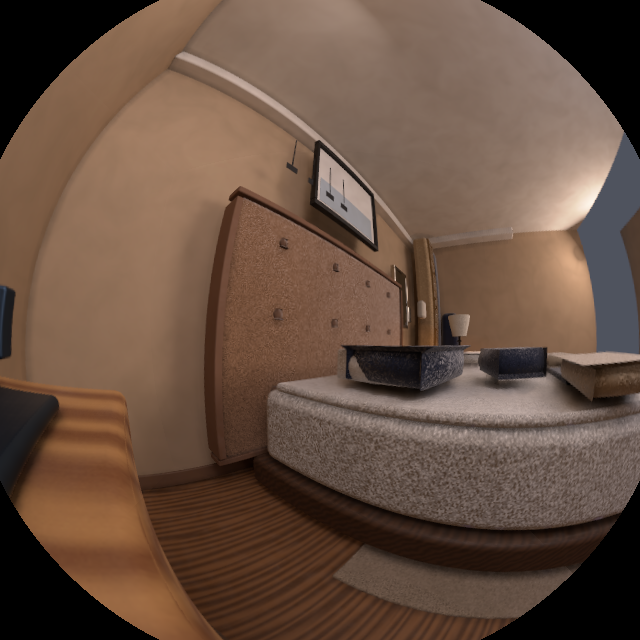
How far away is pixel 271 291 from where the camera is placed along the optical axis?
1.159 m

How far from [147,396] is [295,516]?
0.915 m

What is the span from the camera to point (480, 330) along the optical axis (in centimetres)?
316.5

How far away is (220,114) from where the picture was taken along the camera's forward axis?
0.982m

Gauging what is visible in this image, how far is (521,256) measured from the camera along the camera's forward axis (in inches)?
104.20

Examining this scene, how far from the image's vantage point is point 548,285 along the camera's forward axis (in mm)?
2270

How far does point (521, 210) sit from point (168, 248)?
4425mm

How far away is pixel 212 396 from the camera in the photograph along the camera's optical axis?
2.815ft

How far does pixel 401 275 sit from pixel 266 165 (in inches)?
97.14

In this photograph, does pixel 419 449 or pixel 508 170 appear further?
pixel 508 170

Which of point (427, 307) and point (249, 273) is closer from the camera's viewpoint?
point (249, 273)

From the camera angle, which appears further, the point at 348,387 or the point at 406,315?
the point at 406,315

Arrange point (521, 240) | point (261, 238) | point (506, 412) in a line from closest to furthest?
point (506, 412), point (261, 238), point (521, 240)

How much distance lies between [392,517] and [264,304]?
1.141 m

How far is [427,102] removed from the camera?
3.435 ft

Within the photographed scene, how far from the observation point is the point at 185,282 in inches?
37.77

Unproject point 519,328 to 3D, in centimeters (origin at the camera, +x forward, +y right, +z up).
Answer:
(265.6, 352.0, -15.0)

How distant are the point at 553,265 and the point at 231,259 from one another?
491.2 cm

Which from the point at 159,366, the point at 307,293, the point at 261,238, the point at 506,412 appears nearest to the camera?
the point at 506,412

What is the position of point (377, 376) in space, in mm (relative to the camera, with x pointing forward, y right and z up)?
(786, 220, -216)

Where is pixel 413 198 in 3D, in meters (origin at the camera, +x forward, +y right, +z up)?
(2.601, 1.363, 1.772)

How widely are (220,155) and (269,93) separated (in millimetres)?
918

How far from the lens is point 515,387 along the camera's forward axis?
0.646 meters
